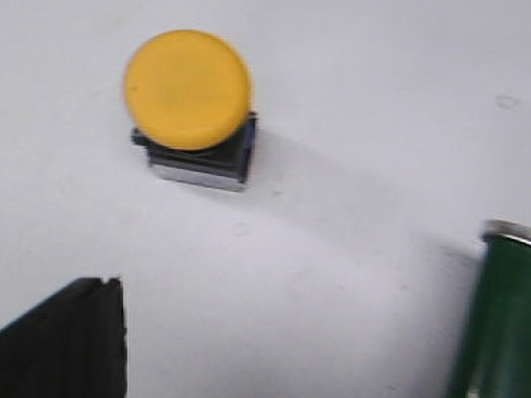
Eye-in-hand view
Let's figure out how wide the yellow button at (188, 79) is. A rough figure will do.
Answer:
4 centimetres
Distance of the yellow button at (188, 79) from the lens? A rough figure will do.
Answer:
21 centimetres
